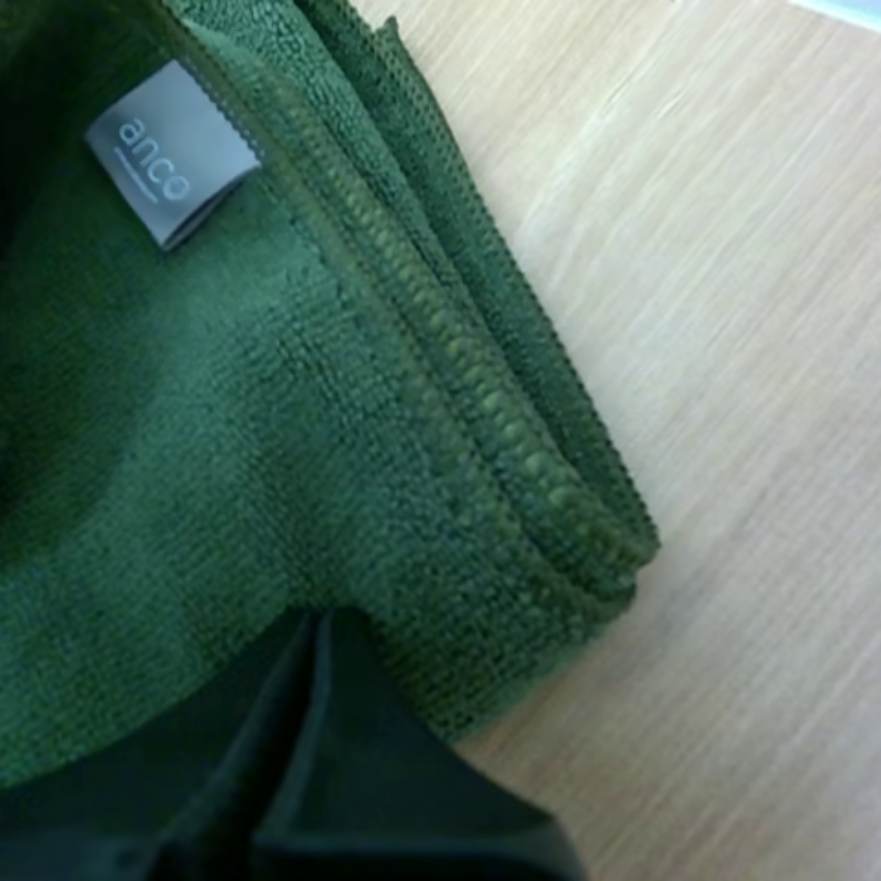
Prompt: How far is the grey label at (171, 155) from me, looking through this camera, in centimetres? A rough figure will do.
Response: Maybe 13 centimetres.

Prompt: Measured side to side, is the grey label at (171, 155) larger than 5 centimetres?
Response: No

